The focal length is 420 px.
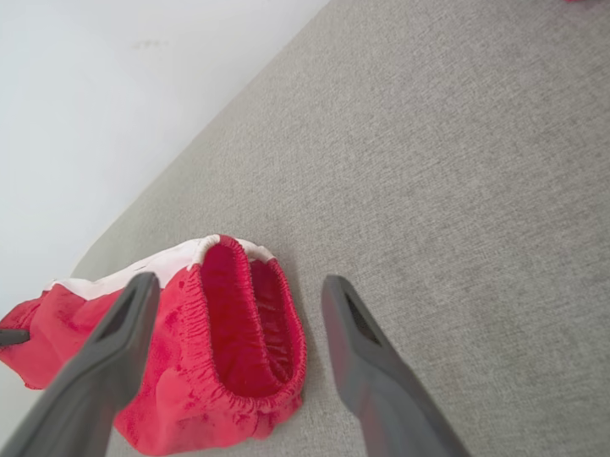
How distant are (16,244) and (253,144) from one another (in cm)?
81.6

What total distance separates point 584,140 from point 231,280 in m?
0.169

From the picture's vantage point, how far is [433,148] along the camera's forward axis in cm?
21.9

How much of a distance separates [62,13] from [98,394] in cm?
61.7

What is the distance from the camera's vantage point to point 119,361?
0.075 metres

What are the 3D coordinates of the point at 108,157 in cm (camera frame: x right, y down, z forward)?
(-35.4, -12.8, 71.3)

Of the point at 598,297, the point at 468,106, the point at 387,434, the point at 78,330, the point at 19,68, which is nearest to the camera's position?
the point at 387,434

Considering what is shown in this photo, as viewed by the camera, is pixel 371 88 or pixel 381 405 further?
pixel 371 88

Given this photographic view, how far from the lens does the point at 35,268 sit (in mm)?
951

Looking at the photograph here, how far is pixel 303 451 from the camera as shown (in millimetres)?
212

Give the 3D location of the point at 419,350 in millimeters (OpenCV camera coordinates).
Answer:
(48, 53, 187)

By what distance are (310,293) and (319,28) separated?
0.255 m

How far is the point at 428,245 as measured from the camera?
0.659ft

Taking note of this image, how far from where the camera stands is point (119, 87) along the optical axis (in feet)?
2.000

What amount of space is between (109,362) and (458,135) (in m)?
0.190

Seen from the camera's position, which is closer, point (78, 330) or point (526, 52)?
point (526, 52)

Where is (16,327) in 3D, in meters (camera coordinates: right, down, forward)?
(-0.277, 0.096, 0.366)

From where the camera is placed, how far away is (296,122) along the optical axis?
0.319m

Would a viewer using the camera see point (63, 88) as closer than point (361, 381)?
No

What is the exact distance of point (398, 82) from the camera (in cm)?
25.6

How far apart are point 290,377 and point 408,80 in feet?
0.587

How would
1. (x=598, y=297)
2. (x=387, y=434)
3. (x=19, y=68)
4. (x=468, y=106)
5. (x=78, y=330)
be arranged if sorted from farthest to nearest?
(x=19, y=68) → (x=78, y=330) → (x=468, y=106) → (x=598, y=297) → (x=387, y=434)

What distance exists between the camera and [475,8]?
0.784 feet
